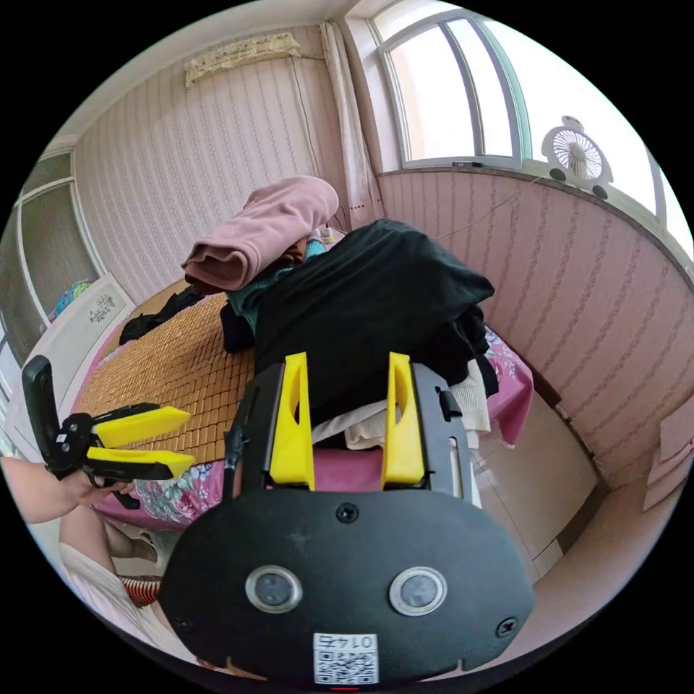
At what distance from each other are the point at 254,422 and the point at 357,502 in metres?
0.050

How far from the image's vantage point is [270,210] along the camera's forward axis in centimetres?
35.7

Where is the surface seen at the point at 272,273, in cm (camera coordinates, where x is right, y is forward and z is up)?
(-17.2, 41.8, 18.3)

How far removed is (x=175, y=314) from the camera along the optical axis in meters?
0.974

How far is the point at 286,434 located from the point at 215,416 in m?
0.506

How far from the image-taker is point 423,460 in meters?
0.063

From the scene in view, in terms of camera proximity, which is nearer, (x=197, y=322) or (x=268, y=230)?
(x=268, y=230)

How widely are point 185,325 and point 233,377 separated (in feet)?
2.047

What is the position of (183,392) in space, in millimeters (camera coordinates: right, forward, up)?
(-530, 518, -119)

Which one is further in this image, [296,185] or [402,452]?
[296,185]

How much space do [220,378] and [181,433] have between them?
19.8 cm

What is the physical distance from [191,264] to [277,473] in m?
0.484

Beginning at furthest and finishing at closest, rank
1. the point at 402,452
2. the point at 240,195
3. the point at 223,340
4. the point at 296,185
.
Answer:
the point at 240,195 > the point at 223,340 > the point at 296,185 > the point at 402,452

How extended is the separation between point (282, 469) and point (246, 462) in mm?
14

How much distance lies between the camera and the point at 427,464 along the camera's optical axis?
0.061 metres

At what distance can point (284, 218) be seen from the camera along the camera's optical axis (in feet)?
1.195

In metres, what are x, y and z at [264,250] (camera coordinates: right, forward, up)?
(-0.159, 0.334, 0.196)

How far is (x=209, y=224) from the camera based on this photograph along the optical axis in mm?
1491

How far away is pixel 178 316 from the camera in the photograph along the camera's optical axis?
0.943 meters

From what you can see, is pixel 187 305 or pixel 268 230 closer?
pixel 268 230

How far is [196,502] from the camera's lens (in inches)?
11.64

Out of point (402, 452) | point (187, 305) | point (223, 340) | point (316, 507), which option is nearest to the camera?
point (316, 507)

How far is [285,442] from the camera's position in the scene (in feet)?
0.223
